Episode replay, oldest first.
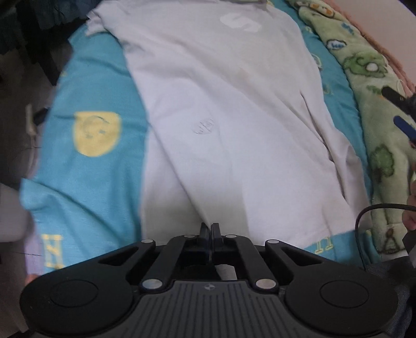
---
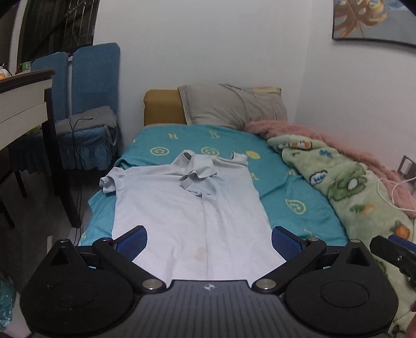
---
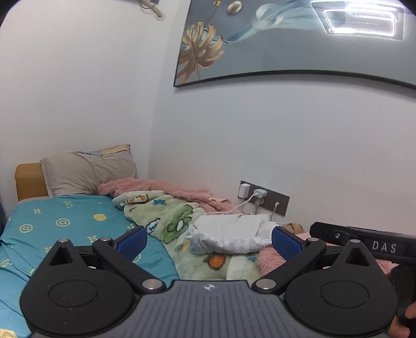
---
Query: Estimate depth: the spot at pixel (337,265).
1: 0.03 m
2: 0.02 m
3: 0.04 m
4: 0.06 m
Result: 4
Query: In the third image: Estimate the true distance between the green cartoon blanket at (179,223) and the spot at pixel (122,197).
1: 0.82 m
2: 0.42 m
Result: 2
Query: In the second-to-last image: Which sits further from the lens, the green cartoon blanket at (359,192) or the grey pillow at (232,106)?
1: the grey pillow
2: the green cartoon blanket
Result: 1
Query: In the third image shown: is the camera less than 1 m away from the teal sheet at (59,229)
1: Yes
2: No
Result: 1
